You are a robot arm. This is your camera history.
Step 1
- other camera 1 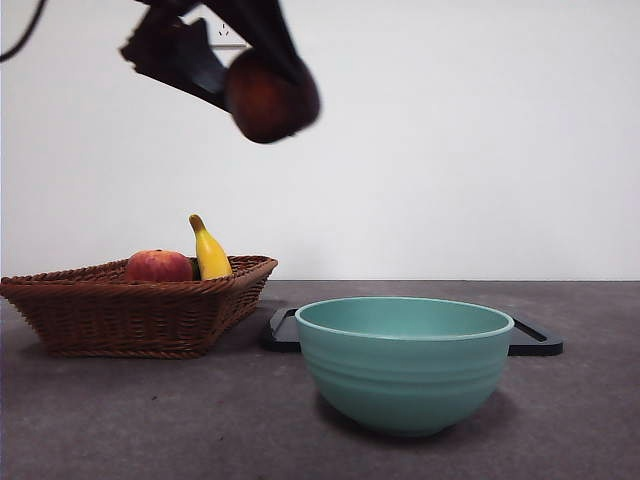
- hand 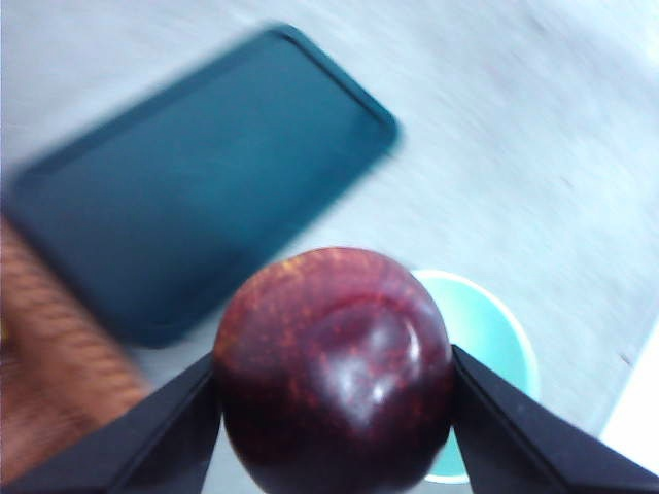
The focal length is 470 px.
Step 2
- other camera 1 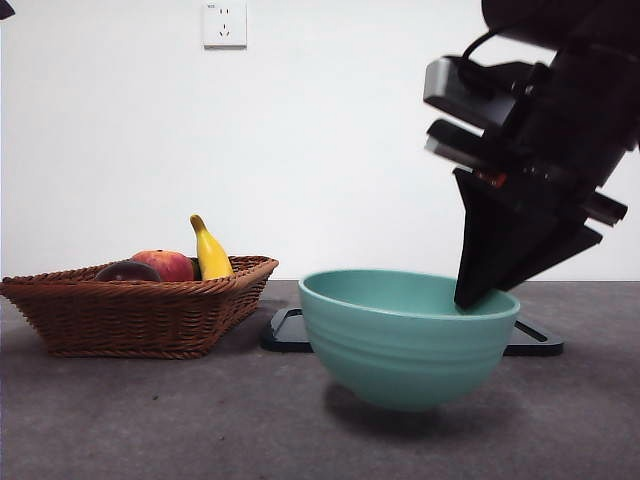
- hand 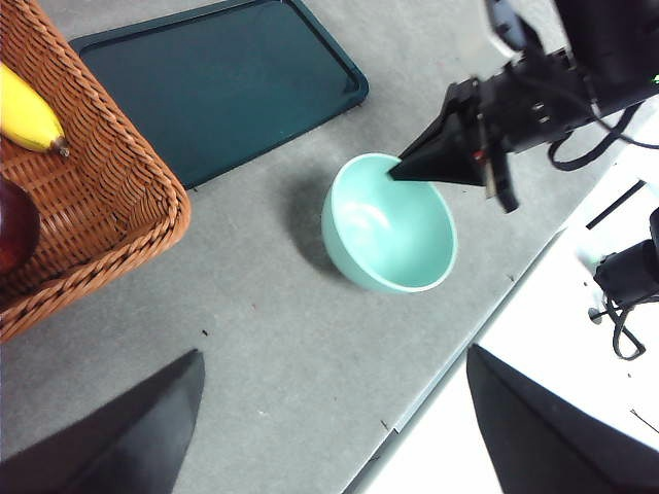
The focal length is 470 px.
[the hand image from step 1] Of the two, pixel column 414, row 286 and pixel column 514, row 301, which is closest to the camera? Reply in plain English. Looking at pixel column 414, row 286 and pixel column 514, row 301, what sits nearer the lens is pixel column 414, row 286.
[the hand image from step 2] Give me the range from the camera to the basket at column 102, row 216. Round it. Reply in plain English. The estimated depth of the basket at column 102, row 216 from the camera is 35 centimetres.
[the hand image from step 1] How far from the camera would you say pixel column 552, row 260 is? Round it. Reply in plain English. The picture puts pixel column 552, row 260 at a depth of 39 centimetres.
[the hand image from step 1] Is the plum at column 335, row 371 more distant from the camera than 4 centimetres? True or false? True.
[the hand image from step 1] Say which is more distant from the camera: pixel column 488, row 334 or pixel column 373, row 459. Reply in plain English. Of pixel column 488, row 334 and pixel column 373, row 459, the one sitting further away is pixel column 488, row 334.
